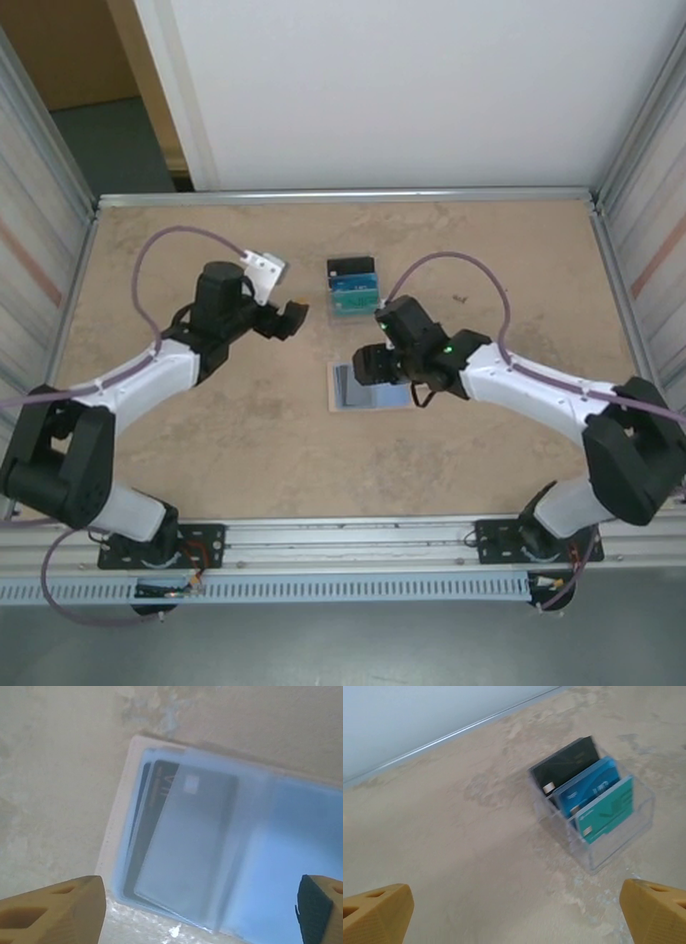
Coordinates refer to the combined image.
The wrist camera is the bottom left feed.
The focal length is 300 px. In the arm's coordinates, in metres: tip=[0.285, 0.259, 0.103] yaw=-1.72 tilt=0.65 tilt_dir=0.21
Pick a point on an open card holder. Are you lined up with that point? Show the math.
Open card holder: pixel (316, 836)
Going straight down, the gripper lands at: (241, 859)
Offset right in the picture: about 0.041 m
Offset up in the picture: about 0.014 m
Picture right, in the arm's axes = (cos(yaw), sin(yaw)) = (cos(-1.72), sin(-1.72)) = (-0.149, -0.989)
Picture up, in the arm's axes = (-sin(yaw), cos(yaw)) = (0.989, -0.149)
Move = offset right * picture right + offset up * picture up = 0.041 * (-0.149, -0.989) + 0.014 * (0.989, -0.149) = (0.008, -0.043) m
New position = tip + move = (0.285, 0.259) + (0.008, -0.043) = (0.293, 0.216) m
Distance to move = sqrt(0.008^2 + (-0.043)^2) = 0.044 m
Lined up (within 0.02 m)? 0.044 >= 0.02, so no
